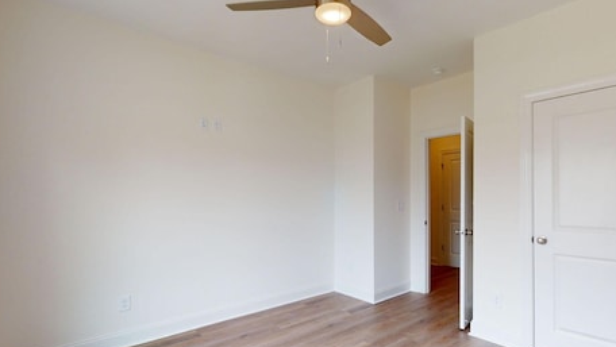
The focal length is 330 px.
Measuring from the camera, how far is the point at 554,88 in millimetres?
2444

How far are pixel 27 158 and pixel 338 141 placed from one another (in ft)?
10.0

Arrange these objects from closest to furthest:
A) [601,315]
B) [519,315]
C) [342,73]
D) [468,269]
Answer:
[601,315], [519,315], [468,269], [342,73]

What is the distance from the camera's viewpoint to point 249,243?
11.8 feet

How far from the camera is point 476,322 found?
2789mm

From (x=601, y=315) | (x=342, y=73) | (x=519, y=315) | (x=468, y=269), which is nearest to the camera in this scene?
(x=601, y=315)

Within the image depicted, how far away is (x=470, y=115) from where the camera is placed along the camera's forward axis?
12.4 ft

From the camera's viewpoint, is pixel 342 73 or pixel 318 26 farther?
pixel 342 73

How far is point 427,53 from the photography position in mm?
3324

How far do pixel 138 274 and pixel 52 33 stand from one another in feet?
6.43

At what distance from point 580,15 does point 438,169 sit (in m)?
3.88

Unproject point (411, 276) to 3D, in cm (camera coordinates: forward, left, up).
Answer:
(422, -139, -137)

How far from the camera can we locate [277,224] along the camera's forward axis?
3.83m

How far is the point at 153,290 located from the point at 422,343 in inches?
94.0

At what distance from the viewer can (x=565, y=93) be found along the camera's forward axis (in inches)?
94.3

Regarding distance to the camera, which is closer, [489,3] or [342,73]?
[489,3]

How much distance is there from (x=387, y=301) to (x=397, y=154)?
1.82 meters

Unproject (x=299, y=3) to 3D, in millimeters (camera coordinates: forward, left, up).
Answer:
(1903, 36, 921)

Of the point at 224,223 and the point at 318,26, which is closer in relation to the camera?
the point at 318,26

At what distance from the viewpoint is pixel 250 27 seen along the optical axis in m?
2.92

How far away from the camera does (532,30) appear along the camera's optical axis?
103 inches

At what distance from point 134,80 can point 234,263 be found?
1919 millimetres

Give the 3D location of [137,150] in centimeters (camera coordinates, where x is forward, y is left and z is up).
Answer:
(298, 143, 18)
